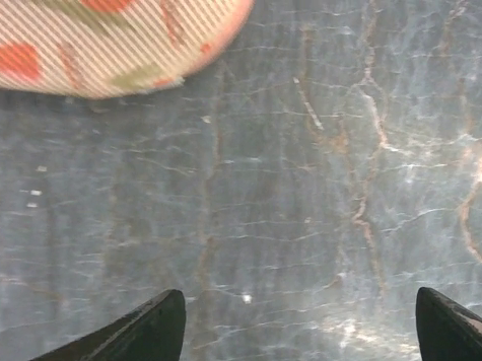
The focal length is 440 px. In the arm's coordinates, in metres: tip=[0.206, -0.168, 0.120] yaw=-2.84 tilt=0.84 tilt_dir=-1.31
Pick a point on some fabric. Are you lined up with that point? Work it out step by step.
Fabric: pixel (80, 48)
Going straight down, the gripper lands at: (291, 267)
Gap right in the image ≈ -0.097 m
Gap up in the image ≈ 0.107 m
Image right, in the arm's axes = (cos(yaw), sin(yaw)) = (cos(-2.84), sin(-2.84)) = (-0.955, -0.297)
Image up, in the arm's axes = (-sin(yaw), cos(yaw)) = (0.297, -0.955)
Move = gap right × image right + gap up × image up = -0.097 × (-0.955, -0.297) + 0.107 × (0.297, -0.955) = (0.124, -0.073) m
Target = tip + move = (0.206, -0.168) + (0.124, -0.073) = (0.330, -0.241) m
Distance to move = √(0.124² + (-0.073)²) = 0.144 m
Lined up (within 0.02 m)? 0.144 ≥ 0.02, so no
